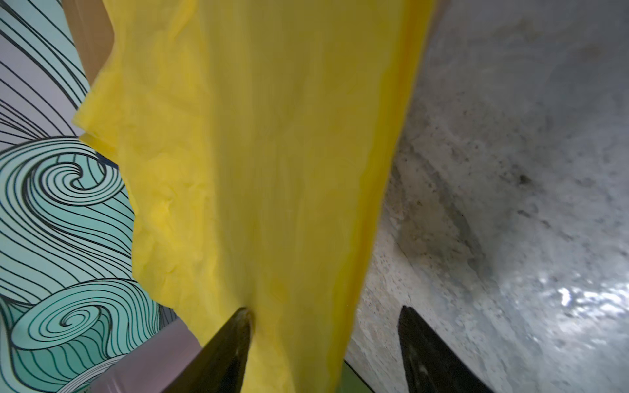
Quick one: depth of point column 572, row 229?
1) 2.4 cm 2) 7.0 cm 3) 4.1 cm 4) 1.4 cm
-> 2
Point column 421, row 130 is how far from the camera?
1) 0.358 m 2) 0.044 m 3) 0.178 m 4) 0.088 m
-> 4
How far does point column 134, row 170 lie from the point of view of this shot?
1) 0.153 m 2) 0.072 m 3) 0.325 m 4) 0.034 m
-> 1
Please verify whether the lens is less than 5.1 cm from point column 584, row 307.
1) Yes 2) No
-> 2
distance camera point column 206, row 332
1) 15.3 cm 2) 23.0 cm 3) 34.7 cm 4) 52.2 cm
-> 1
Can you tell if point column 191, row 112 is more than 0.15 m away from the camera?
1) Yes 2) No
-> 2
